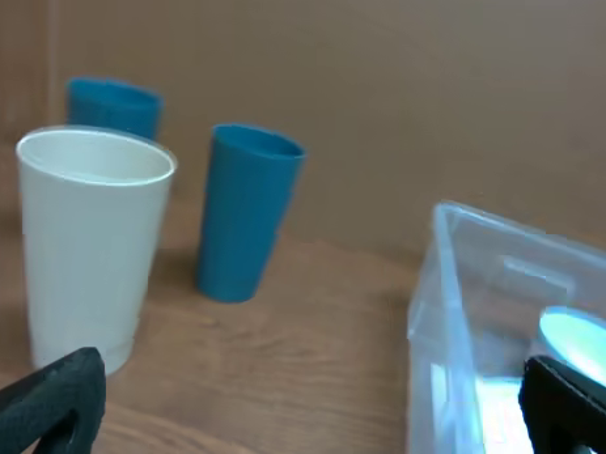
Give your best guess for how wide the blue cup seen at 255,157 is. Roughly 7.3 cm.
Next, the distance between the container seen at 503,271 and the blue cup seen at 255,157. Roughly 32.3 cm.
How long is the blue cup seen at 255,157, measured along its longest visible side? Roughly 17.9 cm.
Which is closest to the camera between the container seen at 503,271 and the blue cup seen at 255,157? The blue cup.
